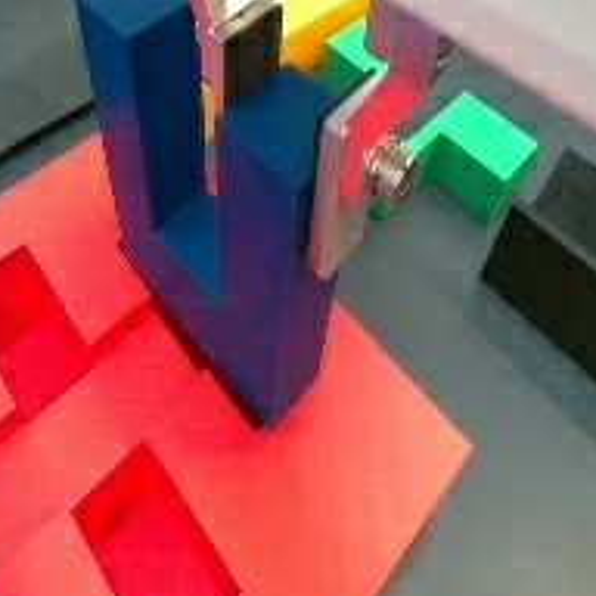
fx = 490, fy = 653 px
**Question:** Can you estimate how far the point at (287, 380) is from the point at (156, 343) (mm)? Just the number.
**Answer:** 73

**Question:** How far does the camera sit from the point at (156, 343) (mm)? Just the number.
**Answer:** 223

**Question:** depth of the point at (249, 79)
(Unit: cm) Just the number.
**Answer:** 14.1

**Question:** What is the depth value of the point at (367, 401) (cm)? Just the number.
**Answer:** 20.9

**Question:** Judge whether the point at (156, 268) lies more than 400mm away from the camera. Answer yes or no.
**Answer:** No

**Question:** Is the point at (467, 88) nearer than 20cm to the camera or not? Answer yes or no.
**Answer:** No

